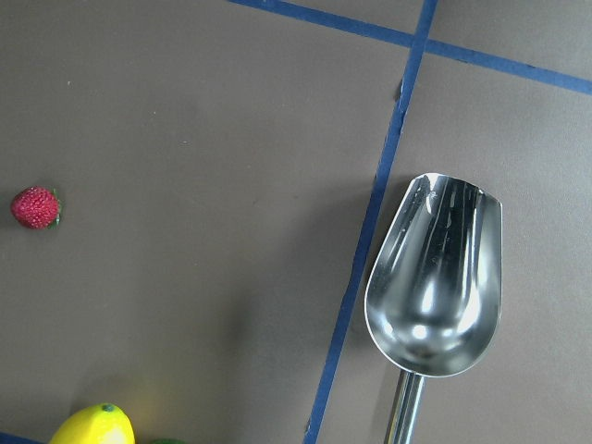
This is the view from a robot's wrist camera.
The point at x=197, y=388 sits 35.2 centimeters from the camera.
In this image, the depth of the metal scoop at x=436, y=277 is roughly 31.0 centimeters.
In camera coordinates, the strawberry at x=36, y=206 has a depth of 31.7 centimeters.
